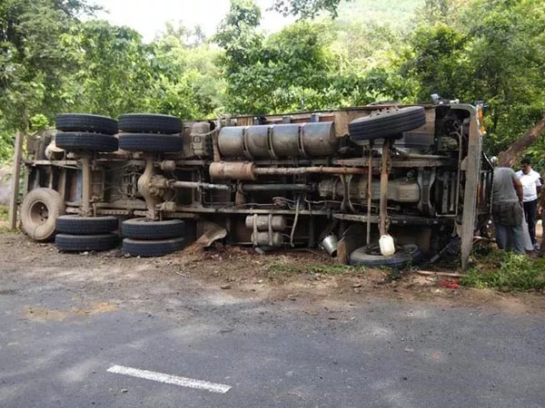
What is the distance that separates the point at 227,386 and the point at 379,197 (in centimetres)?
410

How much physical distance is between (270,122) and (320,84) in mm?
5285

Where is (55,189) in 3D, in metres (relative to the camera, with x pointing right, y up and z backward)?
(-3.99, 0.28, -9.54)

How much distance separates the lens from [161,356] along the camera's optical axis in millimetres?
3693

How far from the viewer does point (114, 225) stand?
8.32 m

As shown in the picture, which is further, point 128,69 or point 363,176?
point 128,69

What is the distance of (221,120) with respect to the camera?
7992 mm

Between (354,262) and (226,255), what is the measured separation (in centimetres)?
204

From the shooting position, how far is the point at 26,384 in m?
3.23

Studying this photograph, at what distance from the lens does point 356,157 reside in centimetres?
713

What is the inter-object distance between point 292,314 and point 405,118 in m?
2.70

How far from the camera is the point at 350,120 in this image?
22.7 ft

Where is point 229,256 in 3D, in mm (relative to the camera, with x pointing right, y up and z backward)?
(-632, -766, -7586)

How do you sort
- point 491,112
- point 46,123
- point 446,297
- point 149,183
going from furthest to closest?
point 46,123, point 491,112, point 149,183, point 446,297

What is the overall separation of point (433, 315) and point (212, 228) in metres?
4.34

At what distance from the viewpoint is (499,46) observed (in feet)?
41.0

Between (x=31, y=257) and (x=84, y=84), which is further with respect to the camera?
(x=84, y=84)

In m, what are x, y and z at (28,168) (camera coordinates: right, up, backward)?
(-4.57, 0.67, -9.70)

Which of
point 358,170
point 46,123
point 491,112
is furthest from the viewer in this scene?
point 46,123

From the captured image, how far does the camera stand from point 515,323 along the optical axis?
4.42 meters

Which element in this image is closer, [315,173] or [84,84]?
[315,173]

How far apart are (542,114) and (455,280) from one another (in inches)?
373

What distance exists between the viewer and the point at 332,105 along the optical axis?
13.0m
